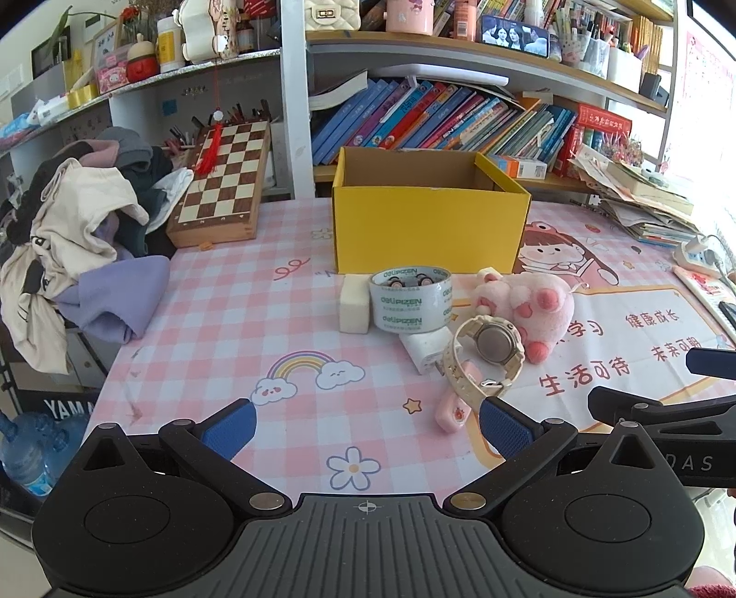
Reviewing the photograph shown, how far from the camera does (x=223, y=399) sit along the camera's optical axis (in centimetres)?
29.0

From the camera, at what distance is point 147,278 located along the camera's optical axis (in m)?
0.358

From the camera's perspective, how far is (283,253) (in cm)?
48.1

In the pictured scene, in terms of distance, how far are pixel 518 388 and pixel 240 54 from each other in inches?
28.31

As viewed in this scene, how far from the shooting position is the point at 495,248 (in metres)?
0.416

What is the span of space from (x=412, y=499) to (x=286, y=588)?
0.031 metres

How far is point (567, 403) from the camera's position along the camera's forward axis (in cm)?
28.2

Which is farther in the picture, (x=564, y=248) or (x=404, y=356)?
(x=564, y=248)

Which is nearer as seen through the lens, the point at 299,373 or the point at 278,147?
the point at 299,373

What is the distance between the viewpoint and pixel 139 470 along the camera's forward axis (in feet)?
0.199

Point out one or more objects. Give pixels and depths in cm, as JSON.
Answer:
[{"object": "small pink case", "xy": [452, 409], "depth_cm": 26.0}, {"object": "white charger block", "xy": [425, 349], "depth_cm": 30.4}, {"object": "cream wristwatch", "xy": [487, 353], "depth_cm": 31.7}, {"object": "pink checked table", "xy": [221, 322], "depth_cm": 36.8}, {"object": "cream eraser-like block", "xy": [354, 304], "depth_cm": 33.3}, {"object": "yellow box", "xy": [428, 225], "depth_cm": 39.3}]

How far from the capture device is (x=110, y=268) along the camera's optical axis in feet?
1.138

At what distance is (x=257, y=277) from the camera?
1.427ft

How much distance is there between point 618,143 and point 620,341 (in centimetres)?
69.7

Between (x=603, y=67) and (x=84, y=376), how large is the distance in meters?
1.547

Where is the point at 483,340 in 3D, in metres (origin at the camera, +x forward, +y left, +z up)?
(0.315, -0.109, -0.022)

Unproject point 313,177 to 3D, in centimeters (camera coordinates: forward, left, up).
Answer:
(62.9, 10.8, 27.5)

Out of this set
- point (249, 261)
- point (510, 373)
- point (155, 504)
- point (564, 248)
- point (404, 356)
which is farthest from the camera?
point (564, 248)
